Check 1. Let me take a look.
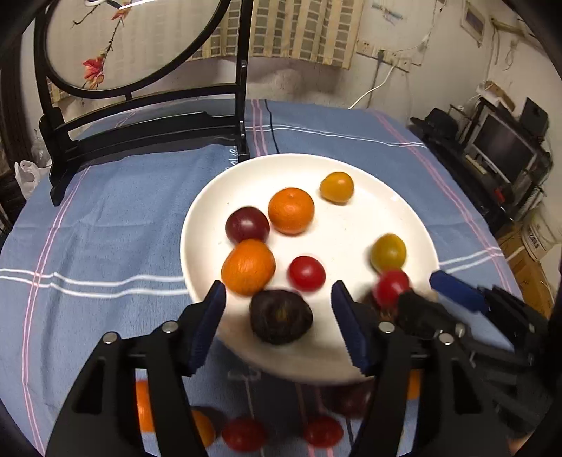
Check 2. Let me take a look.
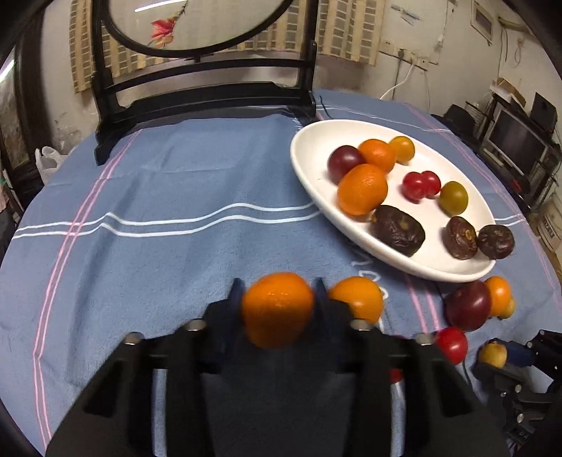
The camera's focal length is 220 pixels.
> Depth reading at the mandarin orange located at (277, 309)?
10 centimetres.
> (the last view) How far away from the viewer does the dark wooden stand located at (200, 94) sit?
28 centimetres.
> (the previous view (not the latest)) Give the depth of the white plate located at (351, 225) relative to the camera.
24 centimetres.
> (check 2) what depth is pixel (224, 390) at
9 centimetres.
